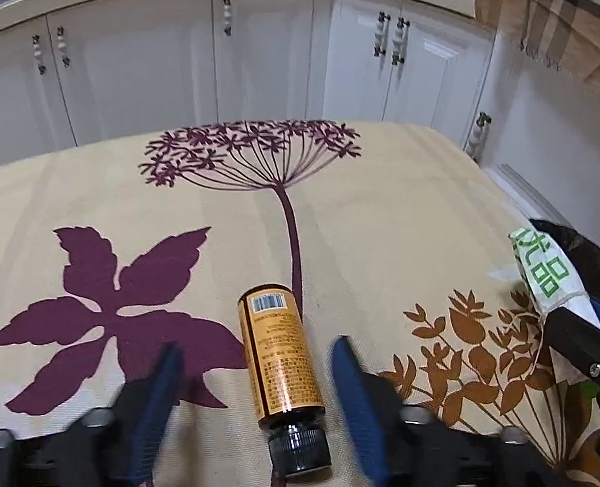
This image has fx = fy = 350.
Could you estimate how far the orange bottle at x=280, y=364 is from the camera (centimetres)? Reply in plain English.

In this image, the depth of the orange bottle at x=280, y=364 is roughly 11.3 centimetres.

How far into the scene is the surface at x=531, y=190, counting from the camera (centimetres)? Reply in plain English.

The surface at x=531, y=190 lies at roughly 49.9 centimetres from the camera.

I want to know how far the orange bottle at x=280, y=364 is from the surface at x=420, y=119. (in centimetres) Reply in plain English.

The vector from the orange bottle at x=280, y=364 to the surface at x=420, y=119 has a length of 73.6 centimetres.

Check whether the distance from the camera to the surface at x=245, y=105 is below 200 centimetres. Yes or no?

yes

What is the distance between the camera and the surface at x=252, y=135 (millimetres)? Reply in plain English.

Looking through the camera, the surface at x=252, y=135 is about 261 millimetres away.

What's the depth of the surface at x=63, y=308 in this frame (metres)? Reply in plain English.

From the viewpoint of this photo, the surface at x=63, y=308 is 0.139 metres away.

